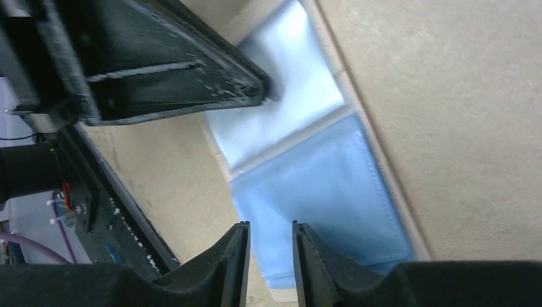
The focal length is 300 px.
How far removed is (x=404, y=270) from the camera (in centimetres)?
3.2

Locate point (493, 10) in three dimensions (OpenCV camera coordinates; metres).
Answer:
(0.075, -0.048, 0.102)

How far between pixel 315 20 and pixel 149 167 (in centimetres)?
19.8

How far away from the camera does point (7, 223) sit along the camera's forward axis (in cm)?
81.7

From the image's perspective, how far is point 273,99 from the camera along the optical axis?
167mm

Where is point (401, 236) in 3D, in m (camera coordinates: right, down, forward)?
(0.056, 0.036, 0.128)

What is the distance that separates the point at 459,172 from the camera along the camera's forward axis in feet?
0.377

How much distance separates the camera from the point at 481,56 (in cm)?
10.5

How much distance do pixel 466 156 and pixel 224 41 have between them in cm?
12.0

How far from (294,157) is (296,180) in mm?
12

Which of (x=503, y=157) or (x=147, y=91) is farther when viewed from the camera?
(x=147, y=91)

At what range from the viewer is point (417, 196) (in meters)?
0.126

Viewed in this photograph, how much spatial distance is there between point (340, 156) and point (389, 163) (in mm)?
21

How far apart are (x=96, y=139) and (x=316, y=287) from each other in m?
0.344

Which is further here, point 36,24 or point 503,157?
point 36,24

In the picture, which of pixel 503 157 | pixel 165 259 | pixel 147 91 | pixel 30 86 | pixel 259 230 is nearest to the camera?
pixel 503 157

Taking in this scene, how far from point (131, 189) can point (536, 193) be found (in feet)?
1.012

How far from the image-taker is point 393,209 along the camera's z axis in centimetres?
12.9

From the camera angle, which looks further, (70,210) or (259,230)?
(70,210)

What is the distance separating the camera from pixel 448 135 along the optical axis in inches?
4.55

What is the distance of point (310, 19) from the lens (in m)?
0.147

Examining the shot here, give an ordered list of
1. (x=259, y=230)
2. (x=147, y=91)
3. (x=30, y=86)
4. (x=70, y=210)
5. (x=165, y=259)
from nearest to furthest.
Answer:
(x=30, y=86) < (x=147, y=91) < (x=259, y=230) < (x=165, y=259) < (x=70, y=210)

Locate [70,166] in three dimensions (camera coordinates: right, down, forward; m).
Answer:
(-0.246, 0.016, 0.372)
